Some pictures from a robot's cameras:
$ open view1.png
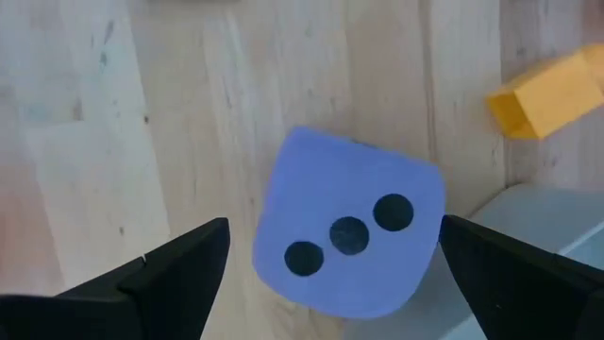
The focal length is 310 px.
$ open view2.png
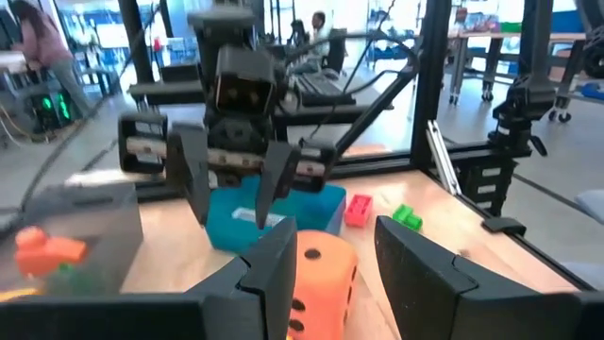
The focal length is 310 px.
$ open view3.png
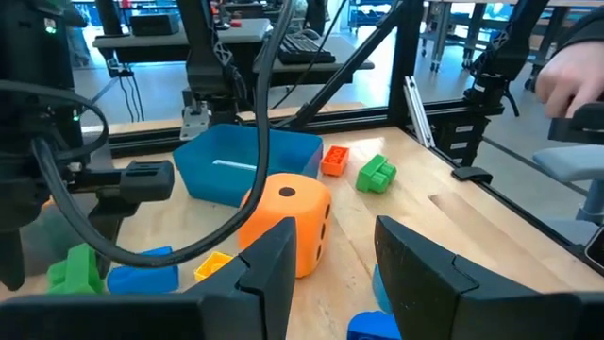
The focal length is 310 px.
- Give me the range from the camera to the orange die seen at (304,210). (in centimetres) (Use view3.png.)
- Around 27.9 cm
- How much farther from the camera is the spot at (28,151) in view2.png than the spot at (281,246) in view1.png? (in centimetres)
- 319.9 cm
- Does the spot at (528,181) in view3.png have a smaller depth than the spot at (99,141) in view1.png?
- No
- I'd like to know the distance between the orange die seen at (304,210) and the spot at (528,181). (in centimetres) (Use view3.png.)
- Around 229.8 cm
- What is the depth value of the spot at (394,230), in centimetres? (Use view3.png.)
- Around 9.0 cm
